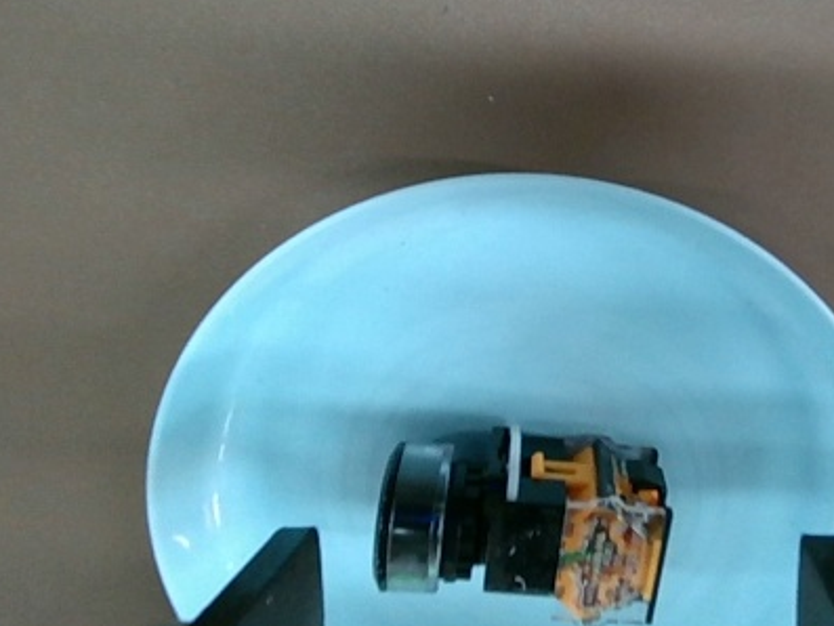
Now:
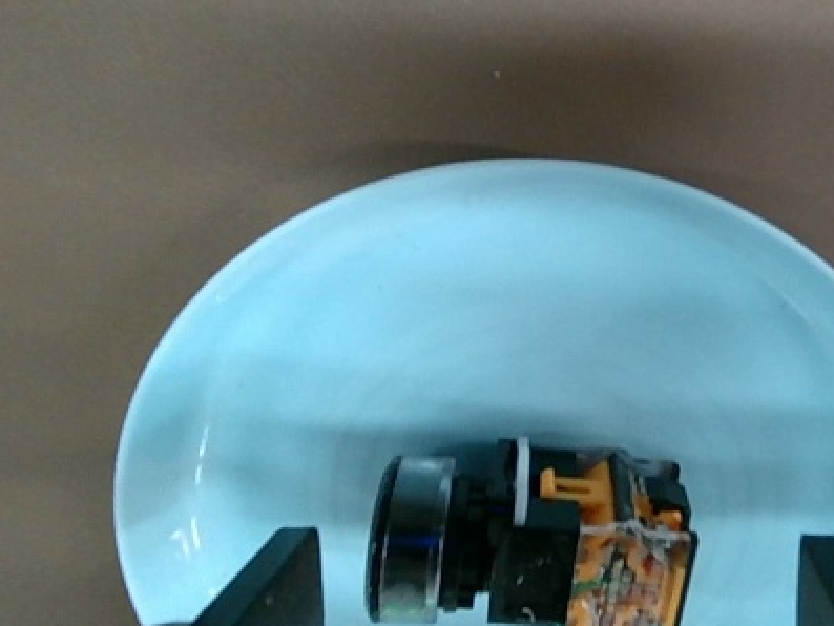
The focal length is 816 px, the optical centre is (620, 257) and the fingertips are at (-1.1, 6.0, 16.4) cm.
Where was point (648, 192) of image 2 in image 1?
[626, 203]
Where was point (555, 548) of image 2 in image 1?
[544, 521]
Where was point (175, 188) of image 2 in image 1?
[202, 201]
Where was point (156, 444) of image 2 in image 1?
[184, 433]
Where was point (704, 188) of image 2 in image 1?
[677, 199]
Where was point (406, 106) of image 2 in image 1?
[408, 126]
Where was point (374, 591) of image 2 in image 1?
[382, 562]
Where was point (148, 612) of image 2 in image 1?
[174, 585]
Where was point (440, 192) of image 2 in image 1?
[439, 203]
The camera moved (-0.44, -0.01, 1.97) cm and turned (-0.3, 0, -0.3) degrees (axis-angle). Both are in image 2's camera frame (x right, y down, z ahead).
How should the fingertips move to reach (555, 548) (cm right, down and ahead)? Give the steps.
In image 1: (544, 521)
Lens distortion: small
Without the rotation = (544, 521) rotated by (0.3, 0, 0.3) degrees = (543, 516)
Shift in y = 516 - 548 = -32 px
Pixels from centre = 516 - 257 = 259 px
Depth = (focal length × move down - pixels from centre × move ahead) / shift = (816 × (-0.01) - 259 × 1.97) / (-32) = (-8.16 - 510.23) / (-32) = -518.39 / (-32) = 16.2 cm
Right of the camera = (x - centre x) × depth / focal length = (555 - 620) × 16.2 / 816 = -1.3 cm
Down from the camera = (y - centre y) × depth / focal length = (548 - 257) × 16.2 / 816 = 5.8 cm
From the fingertips = (right, down, depth) - fingertips = (-1.3, 5.8, 16.2) - (-1.1, 6.0, 16.4) = (-0.2, -0.2, -0.2) cm
Between the fingers? yes
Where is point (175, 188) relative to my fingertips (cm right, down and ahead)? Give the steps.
In image 1: (202, 201)
Lens distortion: small
Without the rotation = (202, 201) rotated by (0.3, 0, 0.3) degrees = (202, 195)
Shift in x = 202 - 175 = 27 px
Pixels from centre = 202 - 620 = -418 px
Depth = (focal length × move right - pixels from centre × move ahead) / shift = (816 × (-0.44) - (-418) × 1.97) / 27 = (-359.04 - (-823.46)) / 27 = 464.42 / 27 = 17.2 cm
Right of the camera = (x - centre x) × depth / focal length = (175 - 620) × 17.2 / 816 = -9.4 cm
Down from the camera = (y - centre y) × depth / focal length = (188 - 257) × 17.2 / 816 = -1.5 cm
From the fingertips = (right, down, depth) - fingertips = (-9.4, -1.5, 17.2) - (-1.1, 6.0, 16.4) = (-8.3, -7.5, 0.8) cm
Between the fingers? no
